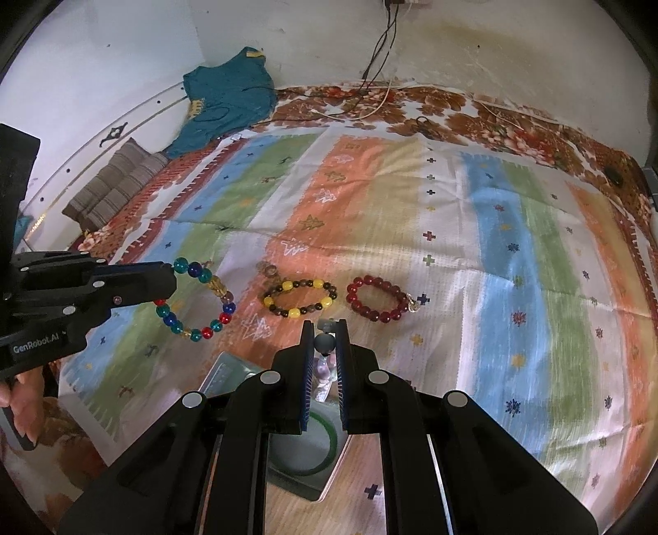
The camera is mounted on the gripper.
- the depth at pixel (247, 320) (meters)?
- approximately 0.305 m
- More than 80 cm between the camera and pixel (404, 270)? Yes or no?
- no
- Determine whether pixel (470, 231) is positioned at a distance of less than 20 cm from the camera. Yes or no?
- no
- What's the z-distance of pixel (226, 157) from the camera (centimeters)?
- approximately 62.5 cm
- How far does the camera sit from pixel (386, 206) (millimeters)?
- approximately 409 mm
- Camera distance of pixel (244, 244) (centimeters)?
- approximately 38.1 cm
